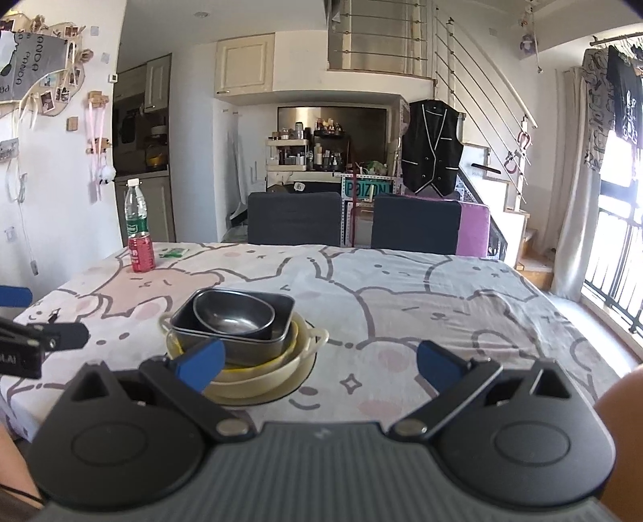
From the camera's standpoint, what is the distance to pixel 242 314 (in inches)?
14.82

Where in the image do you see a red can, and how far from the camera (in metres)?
(142, 254), 0.649 metres

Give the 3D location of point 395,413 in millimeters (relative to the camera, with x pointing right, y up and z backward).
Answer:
(85, -163, -313)

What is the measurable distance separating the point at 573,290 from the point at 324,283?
272.3 centimetres

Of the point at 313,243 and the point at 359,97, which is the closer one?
the point at 313,243

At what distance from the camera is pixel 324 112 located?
92.07 inches

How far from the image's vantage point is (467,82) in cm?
174.7

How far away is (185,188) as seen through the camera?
2.280 m

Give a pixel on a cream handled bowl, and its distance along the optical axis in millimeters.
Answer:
(314, 341), 348 millimeters

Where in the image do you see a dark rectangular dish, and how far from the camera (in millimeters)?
(261,345), 291 millimeters

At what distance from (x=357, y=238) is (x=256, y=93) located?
1.396 meters

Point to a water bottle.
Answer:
[136, 215]

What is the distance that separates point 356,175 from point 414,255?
1.505m

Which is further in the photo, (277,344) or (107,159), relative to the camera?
(107,159)

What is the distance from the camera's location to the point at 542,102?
2.004 m

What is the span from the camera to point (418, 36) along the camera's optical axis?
1638mm

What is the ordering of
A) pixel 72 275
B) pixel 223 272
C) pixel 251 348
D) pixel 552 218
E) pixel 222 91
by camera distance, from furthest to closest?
pixel 552 218 > pixel 222 91 > pixel 72 275 > pixel 223 272 > pixel 251 348

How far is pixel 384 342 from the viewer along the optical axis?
0.446 m

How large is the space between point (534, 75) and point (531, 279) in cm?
206.2

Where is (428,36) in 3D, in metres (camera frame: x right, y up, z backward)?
(0.808, 1.799, -1.638)

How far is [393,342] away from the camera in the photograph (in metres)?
0.446

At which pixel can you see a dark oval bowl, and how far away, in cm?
(233, 313), 37.9 cm
